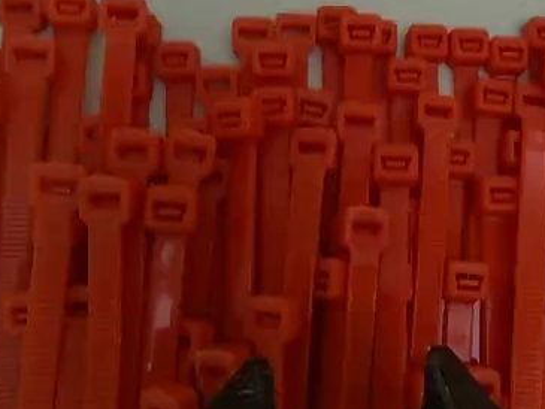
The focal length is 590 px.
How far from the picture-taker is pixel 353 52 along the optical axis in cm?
12.6

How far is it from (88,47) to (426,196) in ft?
0.259

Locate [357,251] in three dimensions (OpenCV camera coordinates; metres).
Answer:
(0.017, 0.009, 0.113)

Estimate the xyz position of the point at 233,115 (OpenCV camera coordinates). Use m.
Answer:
(-0.007, -0.018, 0.117)

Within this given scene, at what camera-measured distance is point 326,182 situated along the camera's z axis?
12.1 cm

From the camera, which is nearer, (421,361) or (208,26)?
(421,361)

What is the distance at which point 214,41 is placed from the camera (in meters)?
0.135

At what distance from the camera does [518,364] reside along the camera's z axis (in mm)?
110

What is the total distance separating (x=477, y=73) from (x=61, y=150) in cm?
9.1

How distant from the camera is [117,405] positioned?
0.360ft

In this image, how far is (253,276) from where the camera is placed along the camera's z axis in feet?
0.379

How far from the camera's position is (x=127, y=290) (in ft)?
0.369

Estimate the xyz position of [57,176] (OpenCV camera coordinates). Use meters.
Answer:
(-0.038, -0.005, 0.110)

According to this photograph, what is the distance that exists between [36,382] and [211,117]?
0.058 metres

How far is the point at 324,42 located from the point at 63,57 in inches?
2.19

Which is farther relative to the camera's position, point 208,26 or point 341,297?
point 208,26

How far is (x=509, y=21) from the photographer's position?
131mm

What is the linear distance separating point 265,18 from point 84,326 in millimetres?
74

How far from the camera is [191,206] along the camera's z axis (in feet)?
0.358

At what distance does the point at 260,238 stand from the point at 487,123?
56 millimetres
